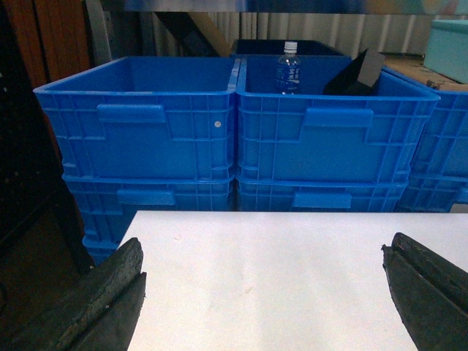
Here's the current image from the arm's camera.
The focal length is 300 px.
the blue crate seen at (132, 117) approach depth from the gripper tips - 14.4 inches
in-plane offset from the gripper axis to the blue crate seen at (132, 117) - left 6.8 inches / down 3.0 inches
